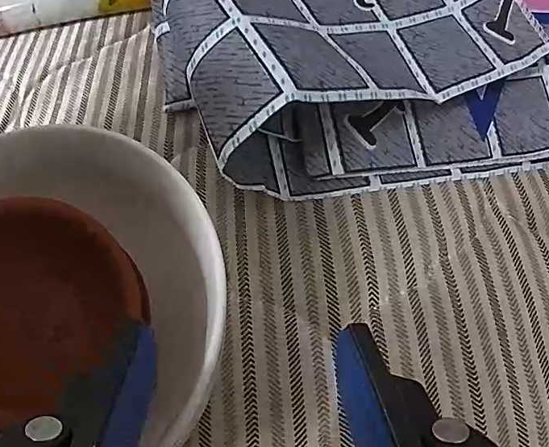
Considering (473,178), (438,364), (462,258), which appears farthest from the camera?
(473,178)

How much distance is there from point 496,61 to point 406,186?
73 mm

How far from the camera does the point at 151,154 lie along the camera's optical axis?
0.457ft

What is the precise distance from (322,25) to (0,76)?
19.2cm

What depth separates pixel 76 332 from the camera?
13.6 cm

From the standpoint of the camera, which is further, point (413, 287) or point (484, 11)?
point (484, 11)

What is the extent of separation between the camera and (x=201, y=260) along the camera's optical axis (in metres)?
0.128

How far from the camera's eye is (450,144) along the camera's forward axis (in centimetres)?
21.0

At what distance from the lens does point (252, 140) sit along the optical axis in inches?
7.58

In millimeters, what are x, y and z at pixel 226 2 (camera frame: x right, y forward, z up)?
(-18, 175, 84)

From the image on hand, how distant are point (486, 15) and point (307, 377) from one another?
0.602 feet

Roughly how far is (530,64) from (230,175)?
0.158 m

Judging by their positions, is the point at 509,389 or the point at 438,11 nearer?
the point at 509,389

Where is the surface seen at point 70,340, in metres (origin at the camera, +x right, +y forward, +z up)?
(-0.060, 0.135, -0.035)

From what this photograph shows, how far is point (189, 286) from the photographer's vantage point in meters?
0.131

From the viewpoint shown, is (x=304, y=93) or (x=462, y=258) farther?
(x=462, y=258)

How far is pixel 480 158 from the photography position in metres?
0.209

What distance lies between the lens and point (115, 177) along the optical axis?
0.148 metres

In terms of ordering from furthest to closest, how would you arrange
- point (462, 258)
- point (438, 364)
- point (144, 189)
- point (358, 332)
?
point (462, 258), point (438, 364), point (144, 189), point (358, 332)

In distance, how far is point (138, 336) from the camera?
106mm

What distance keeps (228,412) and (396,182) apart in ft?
0.376

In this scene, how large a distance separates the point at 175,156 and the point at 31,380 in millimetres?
121

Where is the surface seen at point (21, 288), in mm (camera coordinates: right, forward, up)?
(-76, 134, -20)
